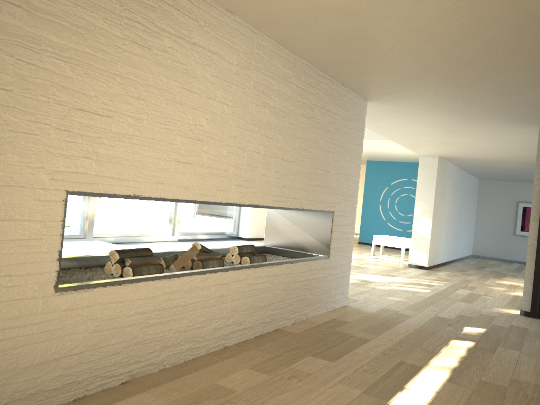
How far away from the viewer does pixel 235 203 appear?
2.84 meters

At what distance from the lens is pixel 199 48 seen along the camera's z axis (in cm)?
244

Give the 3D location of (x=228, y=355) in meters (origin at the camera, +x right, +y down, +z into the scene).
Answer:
(-0.24, 0.93, 2.73)

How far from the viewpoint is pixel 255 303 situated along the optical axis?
309 centimetres

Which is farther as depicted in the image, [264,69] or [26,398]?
[264,69]

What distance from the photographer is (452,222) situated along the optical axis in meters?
9.36

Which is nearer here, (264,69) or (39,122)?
(39,122)

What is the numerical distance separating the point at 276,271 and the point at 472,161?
6152mm

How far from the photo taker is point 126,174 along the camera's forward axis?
6.90ft

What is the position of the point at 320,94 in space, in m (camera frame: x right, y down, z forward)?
(0.40, -0.80, 3.64)

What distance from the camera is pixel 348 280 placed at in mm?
4437

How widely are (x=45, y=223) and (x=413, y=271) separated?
6.71 metres

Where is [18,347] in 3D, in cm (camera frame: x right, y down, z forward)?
(-94, 57, 176)

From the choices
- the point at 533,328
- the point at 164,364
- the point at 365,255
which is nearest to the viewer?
the point at 164,364

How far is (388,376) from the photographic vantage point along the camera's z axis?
2.64 m

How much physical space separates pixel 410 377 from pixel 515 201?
10.1 metres

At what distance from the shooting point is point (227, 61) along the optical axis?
266cm

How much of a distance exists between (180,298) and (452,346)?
6.82ft

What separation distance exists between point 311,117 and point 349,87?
690 mm

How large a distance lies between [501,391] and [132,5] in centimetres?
275

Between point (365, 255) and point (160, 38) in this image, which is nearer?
point (160, 38)

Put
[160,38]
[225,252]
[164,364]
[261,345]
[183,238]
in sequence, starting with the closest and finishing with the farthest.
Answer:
[160,38] < [164,364] < [261,345] < [225,252] < [183,238]

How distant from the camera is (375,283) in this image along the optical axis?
5903mm
